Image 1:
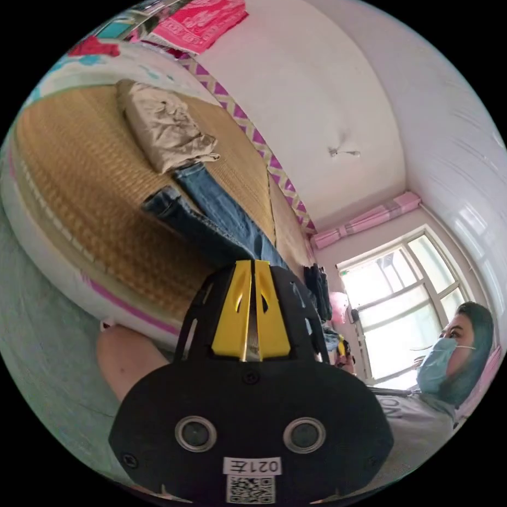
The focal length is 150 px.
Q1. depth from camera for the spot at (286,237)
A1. As far as I can tell, the spot at (286,237) is 4.6 feet from the camera.

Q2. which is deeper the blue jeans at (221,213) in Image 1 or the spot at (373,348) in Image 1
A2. Ranking the blue jeans at (221,213) in Image 1 and the spot at (373,348) in Image 1 by depth, the farther comes out as the spot at (373,348) in Image 1.

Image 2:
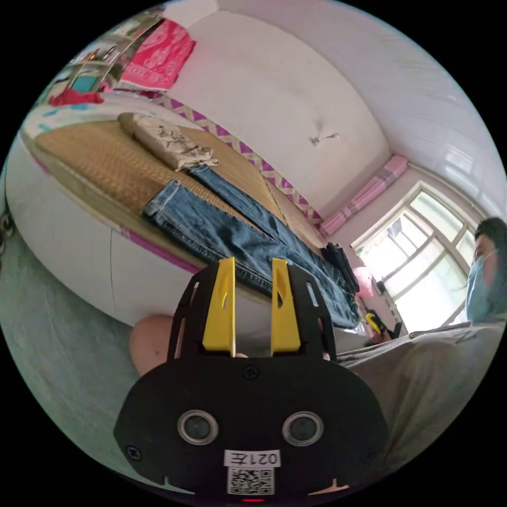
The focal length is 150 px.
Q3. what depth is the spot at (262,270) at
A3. In this image, the depth of the spot at (262,270) is roughly 1.3 feet.

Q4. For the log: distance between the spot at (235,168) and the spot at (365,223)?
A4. The spot at (235,168) and the spot at (365,223) are 9.0 feet apart.

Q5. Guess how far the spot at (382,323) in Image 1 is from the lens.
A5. The depth of the spot at (382,323) in Image 1 is 5.9 feet.

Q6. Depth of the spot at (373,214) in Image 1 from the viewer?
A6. From the lens, the spot at (373,214) in Image 1 is about 8.4 feet away.

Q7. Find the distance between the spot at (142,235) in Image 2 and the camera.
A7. The camera sees the spot at (142,235) in Image 2 at a depth of 0.8 feet.

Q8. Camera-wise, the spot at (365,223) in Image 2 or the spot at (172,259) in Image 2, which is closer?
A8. Between the spot at (365,223) in Image 2 and the spot at (172,259) in Image 2, the lens is nearest to the spot at (172,259) in Image 2.

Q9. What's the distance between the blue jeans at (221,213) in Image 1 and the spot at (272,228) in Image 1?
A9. The 3D distance between the blue jeans at (221,213) in Image 1 and the spot at (272,228) in Image 1 comes to 1.9 feet.

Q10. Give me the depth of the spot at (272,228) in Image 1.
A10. As far as I can tell, the spot at (272,228) in Image 1 is 3.5 feet from the camera.

